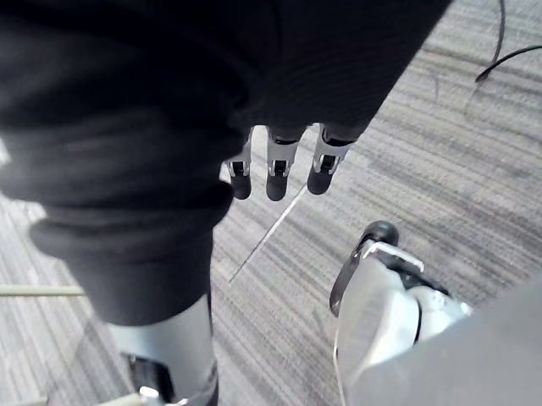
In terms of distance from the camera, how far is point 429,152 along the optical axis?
17.12 inches

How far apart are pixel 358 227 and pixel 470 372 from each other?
14.19 inches

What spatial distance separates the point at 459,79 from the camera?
0.44m

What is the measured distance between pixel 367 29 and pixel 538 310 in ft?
0.45

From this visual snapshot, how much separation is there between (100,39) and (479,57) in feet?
1.98

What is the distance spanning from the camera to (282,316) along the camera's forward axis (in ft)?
1.58

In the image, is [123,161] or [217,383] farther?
[217,383]

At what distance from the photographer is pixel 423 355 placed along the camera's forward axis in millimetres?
138

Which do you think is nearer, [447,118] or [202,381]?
[202,381]

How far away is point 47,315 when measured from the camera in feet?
2.49

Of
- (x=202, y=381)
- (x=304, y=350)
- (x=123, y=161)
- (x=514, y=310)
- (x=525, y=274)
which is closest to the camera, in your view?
(x=123, y=161)

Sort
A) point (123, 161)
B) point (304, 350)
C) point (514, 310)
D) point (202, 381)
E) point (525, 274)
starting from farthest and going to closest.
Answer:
point (304, 350), point (525, 274), point (514, 310), point (202, 381), point (123, 161)

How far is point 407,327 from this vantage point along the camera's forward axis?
0.18 meters

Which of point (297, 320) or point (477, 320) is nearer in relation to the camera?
point (477, 320)

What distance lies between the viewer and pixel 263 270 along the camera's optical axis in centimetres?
51.8

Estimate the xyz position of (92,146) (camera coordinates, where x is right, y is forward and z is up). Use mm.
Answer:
(-29, 44, 11)

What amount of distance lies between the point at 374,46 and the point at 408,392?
16.0 centimetres

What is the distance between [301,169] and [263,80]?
484 millimetres

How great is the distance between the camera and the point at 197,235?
58 mm

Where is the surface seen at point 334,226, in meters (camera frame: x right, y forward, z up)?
(0.132, 0.480, -0.025)

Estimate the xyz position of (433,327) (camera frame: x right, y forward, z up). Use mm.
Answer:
(120, 181, -82)

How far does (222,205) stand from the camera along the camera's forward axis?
0.199ft

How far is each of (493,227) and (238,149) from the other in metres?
0.47
